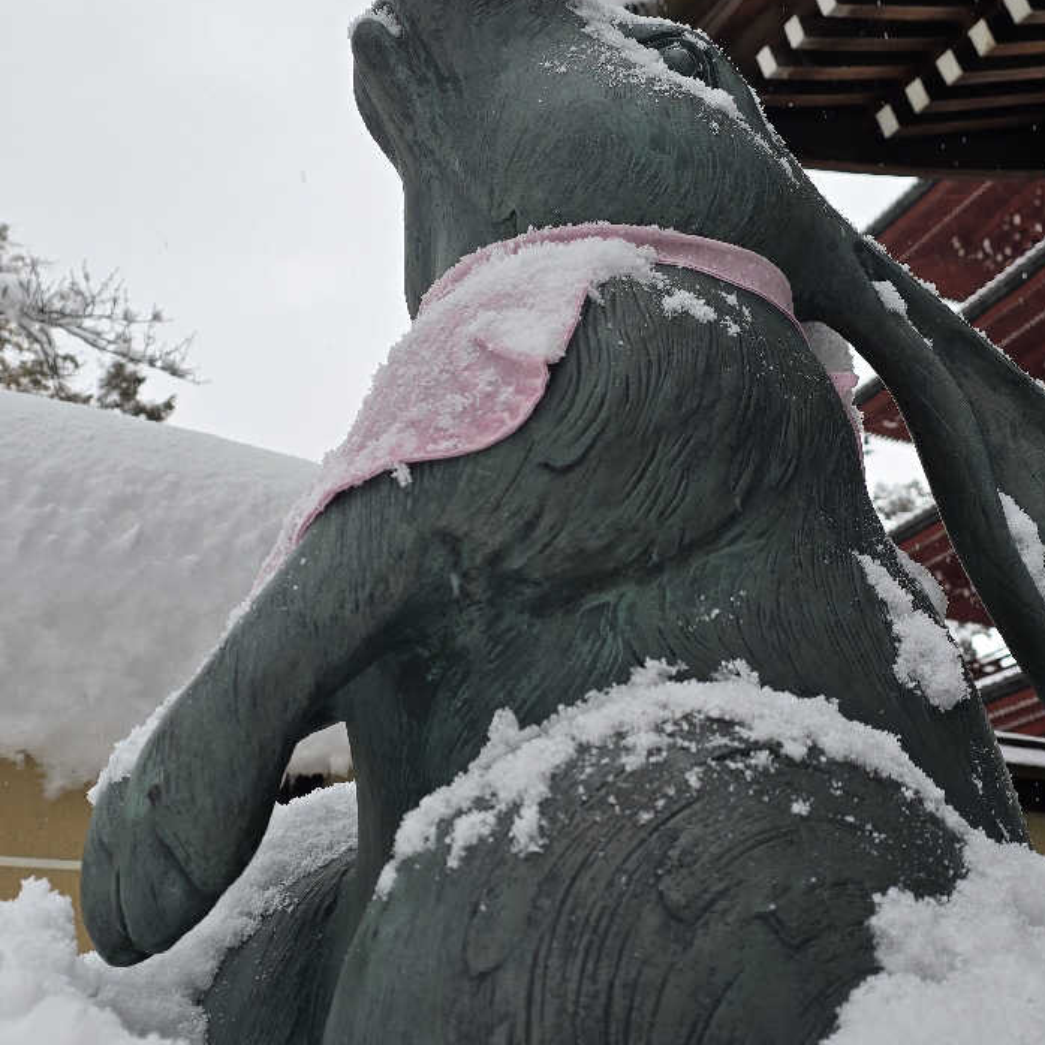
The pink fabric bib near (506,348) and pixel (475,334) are 3.0 centimeters apart.
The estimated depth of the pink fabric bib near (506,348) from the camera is 116.2 centimeters.
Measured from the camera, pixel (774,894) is 100.3 centimeters away.
